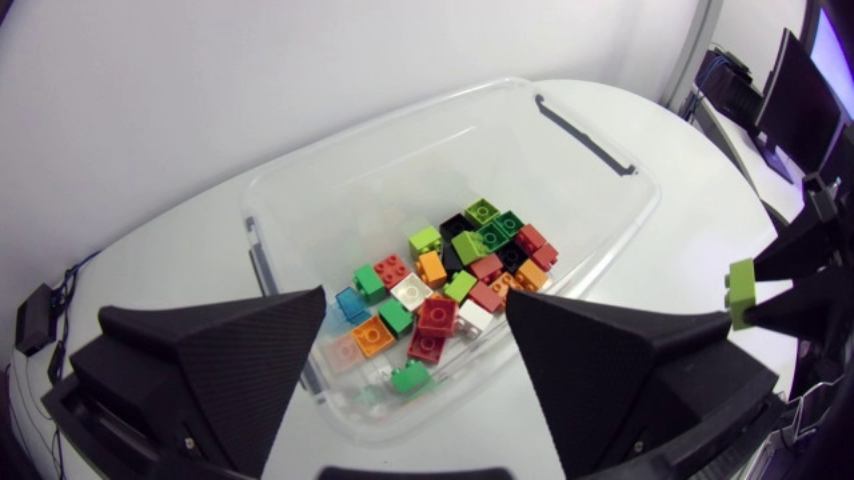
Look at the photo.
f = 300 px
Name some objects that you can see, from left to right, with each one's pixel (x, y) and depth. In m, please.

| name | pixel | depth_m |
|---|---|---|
| clear plastic bin | [322, 211] | 0.238 |
| green toy brick | [366, 282] | 0.298 |
| orange toy brick | [372, 335] | 0.277 |
| red toy brick | [391, 270] | 0.320 |
| green toy brick | [399, 322] | 0.274 |
| red toy brick | [426, 348] | 0.266 |
| orange toy brick | [429, 267] | 0.308 |
| red toy brick | [437, 316] | 0.284 |
| green toy brick | [462, 283] | 0.296 |
| green toy brick | [469, 247] | 0.307 |
| green toy brick | [479, 212] | 0.367 |
| red toy brick | [481, 294] | 0.289 |
| red toy brick | [486, 270] | 0.305 |
| green toy brick | [493, 236] | 0.339 |
| orange toy brick | [529, 275] | 0.299 |
| red toy brick | [529, 239] | 0.325 |
| red toy brick | [546, 256] | 0.312 |

